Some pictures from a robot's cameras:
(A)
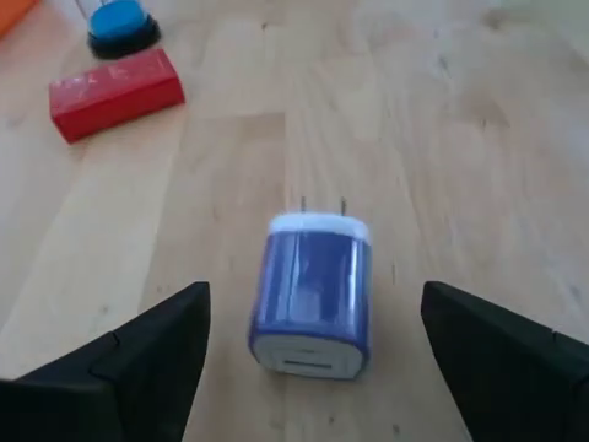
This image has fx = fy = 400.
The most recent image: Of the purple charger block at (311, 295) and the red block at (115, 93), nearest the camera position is the purple charger block.
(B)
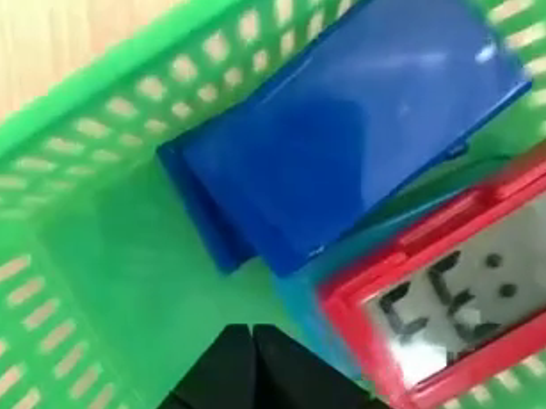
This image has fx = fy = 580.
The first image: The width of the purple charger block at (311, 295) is 2.6 centimetres.
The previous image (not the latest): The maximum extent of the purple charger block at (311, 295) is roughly 4.3 centimetres.
